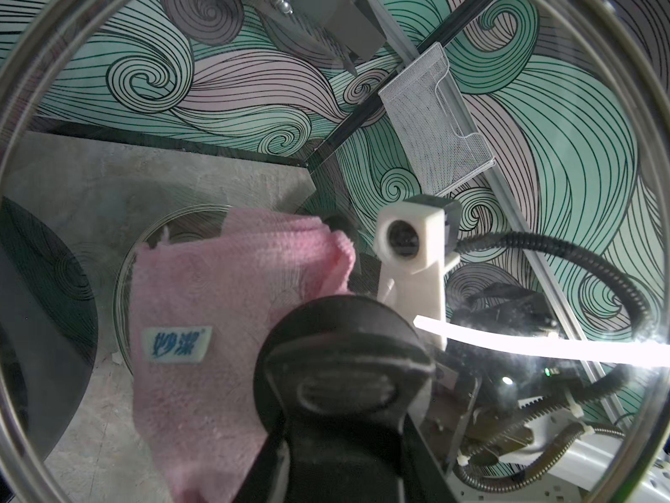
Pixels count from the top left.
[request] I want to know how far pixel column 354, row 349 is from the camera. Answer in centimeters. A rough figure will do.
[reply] About 7 cm from the camera.
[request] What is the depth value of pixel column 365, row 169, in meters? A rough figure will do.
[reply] 0.79 m or so.
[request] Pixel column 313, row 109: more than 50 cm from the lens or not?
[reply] yes
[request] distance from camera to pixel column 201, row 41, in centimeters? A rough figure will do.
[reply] Pixel column 201, row 41 sits about 44 cm away.
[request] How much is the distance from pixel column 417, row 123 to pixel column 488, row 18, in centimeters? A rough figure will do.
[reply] Straight line: 24 cm.
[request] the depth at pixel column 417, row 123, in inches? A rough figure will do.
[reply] Maybe 24 in.
